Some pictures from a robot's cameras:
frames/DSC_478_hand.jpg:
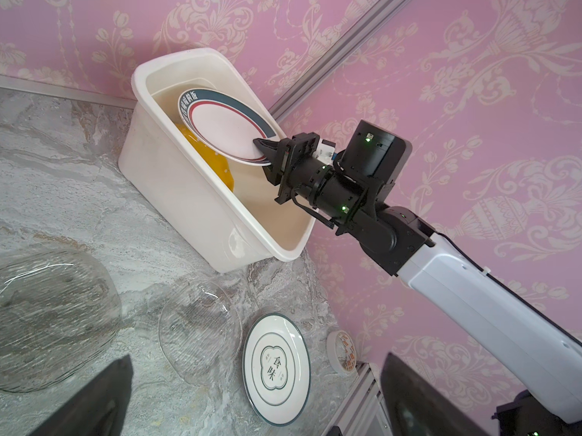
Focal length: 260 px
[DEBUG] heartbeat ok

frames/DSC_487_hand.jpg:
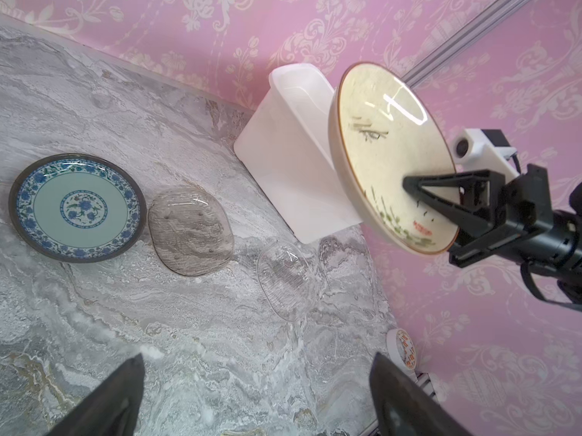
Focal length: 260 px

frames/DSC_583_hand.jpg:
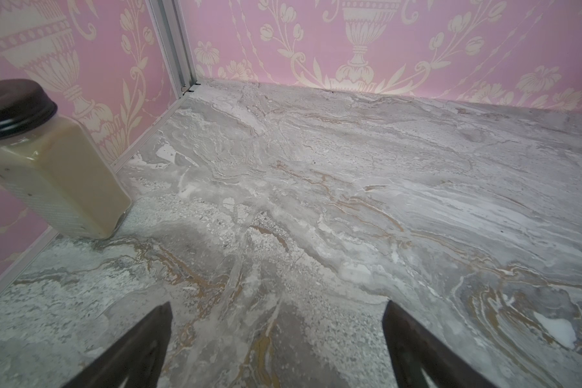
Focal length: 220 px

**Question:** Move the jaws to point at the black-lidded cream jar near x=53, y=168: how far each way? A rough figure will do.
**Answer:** Needs 14 centimeters to the left and 4 centimeters up to point at the black-lidded cream jar near x=53, y=168.

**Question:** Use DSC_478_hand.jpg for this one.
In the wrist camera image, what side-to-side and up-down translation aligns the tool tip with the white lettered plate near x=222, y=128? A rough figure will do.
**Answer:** About 5 centimeters to the left and 3 centimeters up.

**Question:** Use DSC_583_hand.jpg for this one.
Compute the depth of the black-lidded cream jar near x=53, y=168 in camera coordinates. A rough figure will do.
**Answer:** It's about 13 centimeters away.

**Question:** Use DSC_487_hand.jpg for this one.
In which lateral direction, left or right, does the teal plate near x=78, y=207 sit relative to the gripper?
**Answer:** Left for the teal plate near x=78, y=207.

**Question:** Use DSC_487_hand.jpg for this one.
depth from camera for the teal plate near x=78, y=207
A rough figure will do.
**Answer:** Depth: 35 centimeters.

